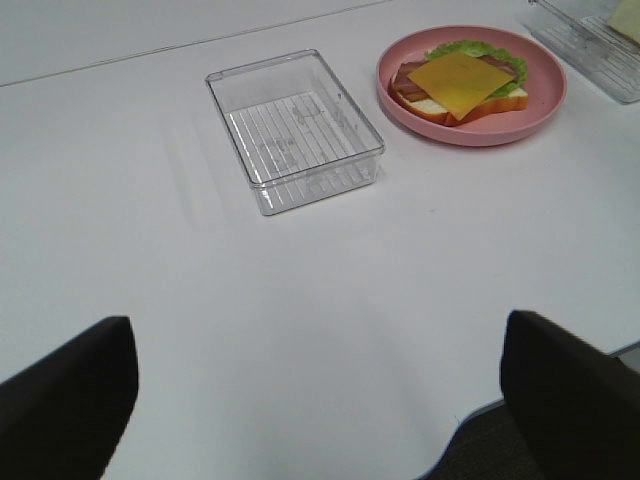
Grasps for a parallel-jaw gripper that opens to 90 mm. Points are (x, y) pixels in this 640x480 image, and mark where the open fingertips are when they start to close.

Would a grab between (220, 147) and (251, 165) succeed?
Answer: No

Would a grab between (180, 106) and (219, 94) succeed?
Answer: No

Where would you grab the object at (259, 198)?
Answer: [[324, 119], [363, 107]]

